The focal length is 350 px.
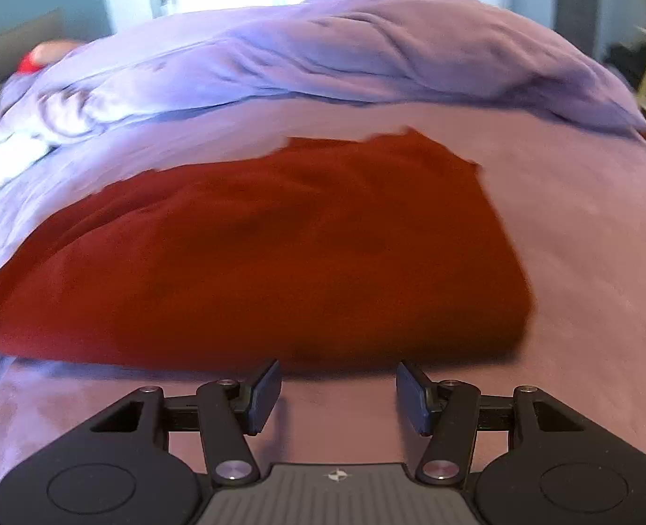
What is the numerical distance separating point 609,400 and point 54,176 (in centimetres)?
81.3

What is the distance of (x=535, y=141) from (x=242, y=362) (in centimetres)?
37.2

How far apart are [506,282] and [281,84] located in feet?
1.564

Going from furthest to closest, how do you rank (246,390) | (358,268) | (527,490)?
(358,268)
(246,390)
(527,490)

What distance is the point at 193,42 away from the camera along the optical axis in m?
0.722

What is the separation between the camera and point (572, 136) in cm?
33.7

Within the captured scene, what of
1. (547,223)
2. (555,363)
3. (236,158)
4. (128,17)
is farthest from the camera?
(128,17)

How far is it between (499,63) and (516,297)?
1.170 ft

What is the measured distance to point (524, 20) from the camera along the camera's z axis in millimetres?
369

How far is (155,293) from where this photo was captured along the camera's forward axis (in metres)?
0.201

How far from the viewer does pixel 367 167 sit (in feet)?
0.895

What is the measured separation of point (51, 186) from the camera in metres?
0.480

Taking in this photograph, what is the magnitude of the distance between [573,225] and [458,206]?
0.109 m

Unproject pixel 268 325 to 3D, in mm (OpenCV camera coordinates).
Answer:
(-29, 33, 183)

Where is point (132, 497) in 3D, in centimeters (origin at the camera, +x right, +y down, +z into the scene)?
(-3.2, 3.8, 4.2)

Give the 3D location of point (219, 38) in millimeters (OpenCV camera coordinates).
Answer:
(-201, -431, 557)

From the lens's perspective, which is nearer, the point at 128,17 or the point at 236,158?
the point at 236,158

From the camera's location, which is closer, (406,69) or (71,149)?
(406,69)

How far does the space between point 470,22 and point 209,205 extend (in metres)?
0.415

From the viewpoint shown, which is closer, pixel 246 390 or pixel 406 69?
pixel 246 390

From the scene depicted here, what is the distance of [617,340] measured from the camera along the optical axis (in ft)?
0.502

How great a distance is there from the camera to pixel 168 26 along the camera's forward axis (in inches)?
28.57

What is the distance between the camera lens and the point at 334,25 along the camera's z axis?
0.459 metres
